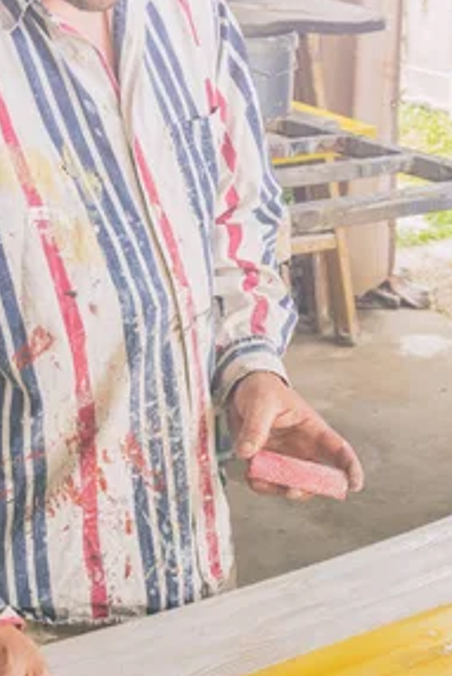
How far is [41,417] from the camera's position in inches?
65.8

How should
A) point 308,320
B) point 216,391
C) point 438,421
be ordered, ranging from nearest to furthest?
point 216,391 < point 438,421 < point 308,320

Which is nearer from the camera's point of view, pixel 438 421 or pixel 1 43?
pixel 1 43

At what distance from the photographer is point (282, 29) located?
3.72 meters

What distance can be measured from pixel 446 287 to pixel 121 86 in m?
4.57

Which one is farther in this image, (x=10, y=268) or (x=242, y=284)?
(x=242, y=284)

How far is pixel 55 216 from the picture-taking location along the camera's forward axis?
160cm

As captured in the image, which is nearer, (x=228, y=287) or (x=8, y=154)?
(x=8, y=154)

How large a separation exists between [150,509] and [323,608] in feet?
0.79

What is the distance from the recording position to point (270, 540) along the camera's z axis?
3983 millimetres

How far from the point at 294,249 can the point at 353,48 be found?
1055 mm

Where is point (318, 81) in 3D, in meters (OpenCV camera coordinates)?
(0.33, -0.93, 5.44)

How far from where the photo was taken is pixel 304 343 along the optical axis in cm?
549

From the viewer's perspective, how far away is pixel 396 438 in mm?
4652

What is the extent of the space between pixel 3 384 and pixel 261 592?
43cm

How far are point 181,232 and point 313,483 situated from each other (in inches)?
12.9

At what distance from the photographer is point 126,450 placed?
1749 mm

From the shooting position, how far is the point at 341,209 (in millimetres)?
3253

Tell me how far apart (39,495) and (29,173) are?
1.25 feet

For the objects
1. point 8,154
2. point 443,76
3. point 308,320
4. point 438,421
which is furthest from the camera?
point 443,76

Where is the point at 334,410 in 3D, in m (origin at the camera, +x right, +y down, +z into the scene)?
(0.36, 0.24, 4.88)

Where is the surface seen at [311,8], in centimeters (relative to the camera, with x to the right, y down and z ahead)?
(23, -88, 405)
